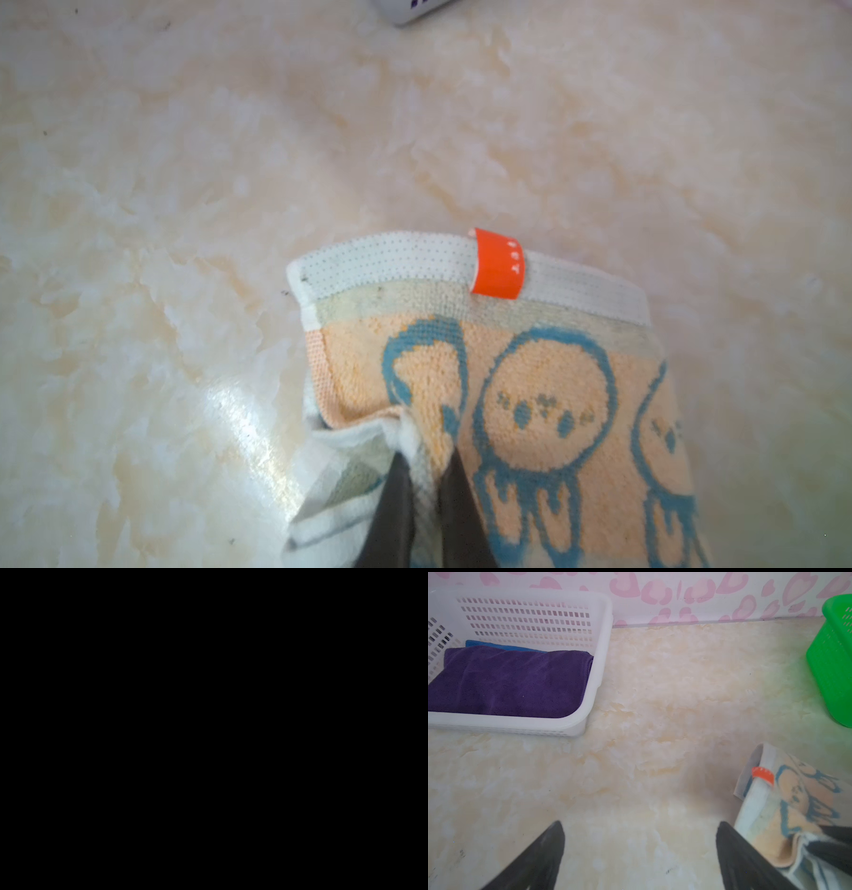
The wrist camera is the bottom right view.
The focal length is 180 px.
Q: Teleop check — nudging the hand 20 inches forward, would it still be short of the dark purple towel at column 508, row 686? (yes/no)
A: no
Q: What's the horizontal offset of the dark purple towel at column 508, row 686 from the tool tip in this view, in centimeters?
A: 21.8 centimeters left
